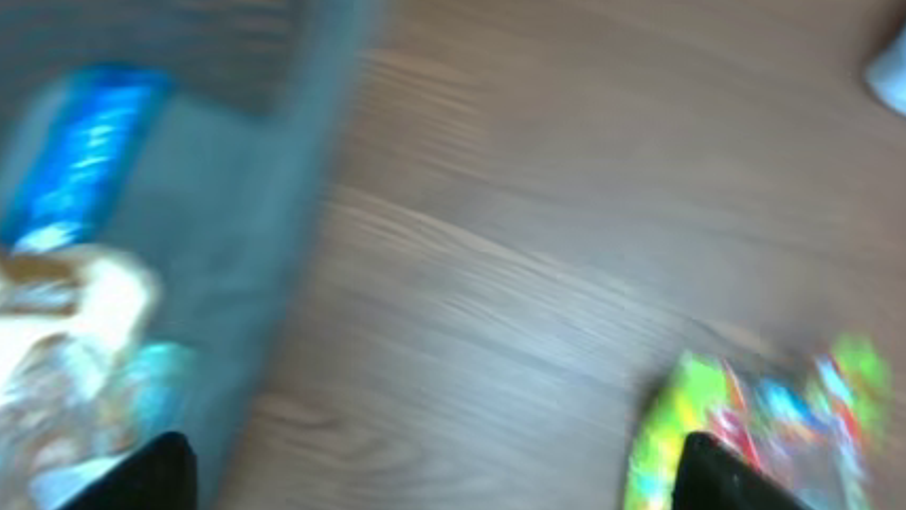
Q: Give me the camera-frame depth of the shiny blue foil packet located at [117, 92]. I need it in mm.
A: roughly 483 mm
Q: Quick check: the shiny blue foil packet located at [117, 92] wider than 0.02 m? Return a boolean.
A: true
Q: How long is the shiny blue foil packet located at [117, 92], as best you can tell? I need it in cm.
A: roughly 14 cm
